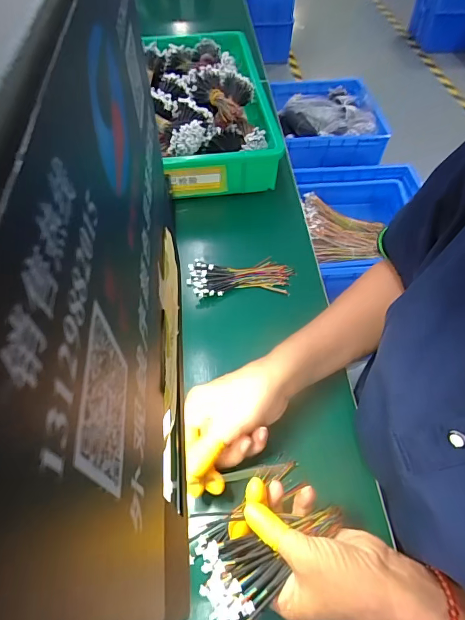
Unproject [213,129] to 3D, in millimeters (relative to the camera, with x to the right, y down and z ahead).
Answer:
(-29, -272, 580)

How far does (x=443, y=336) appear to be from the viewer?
0.853 ft

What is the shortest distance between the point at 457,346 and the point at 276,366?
0.139m

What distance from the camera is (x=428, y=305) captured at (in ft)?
0.916

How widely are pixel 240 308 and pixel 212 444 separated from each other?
0.205 m

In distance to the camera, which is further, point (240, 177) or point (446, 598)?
point (240, 177)

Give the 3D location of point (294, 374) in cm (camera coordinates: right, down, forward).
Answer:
(5.4, 5.6, 33.9)

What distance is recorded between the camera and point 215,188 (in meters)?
0.570

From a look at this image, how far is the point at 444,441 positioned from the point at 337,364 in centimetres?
13.9

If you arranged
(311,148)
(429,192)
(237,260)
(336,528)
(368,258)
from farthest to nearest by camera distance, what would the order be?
1. (311,148)
2. (368,258)
3. (237,260)
4. (429,192)
5. (336,528)

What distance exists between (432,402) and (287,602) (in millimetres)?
171

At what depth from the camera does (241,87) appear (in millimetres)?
624

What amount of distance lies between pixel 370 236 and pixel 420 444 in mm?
863

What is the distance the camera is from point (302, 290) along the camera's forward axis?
0.479 meters

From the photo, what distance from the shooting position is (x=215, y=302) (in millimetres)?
473

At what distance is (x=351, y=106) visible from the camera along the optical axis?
1.330 m

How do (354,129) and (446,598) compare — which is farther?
(354,129)

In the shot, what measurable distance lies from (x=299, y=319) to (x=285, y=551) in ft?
0.845

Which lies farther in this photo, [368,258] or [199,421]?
[368,258]

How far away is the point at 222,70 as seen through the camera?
650mm

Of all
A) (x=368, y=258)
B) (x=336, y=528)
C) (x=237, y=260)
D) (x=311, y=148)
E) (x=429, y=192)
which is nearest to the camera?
(x=336, y=528)

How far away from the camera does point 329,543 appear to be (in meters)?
0.268

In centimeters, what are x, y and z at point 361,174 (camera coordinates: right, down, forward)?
(37.5, -39.5, 112.2)
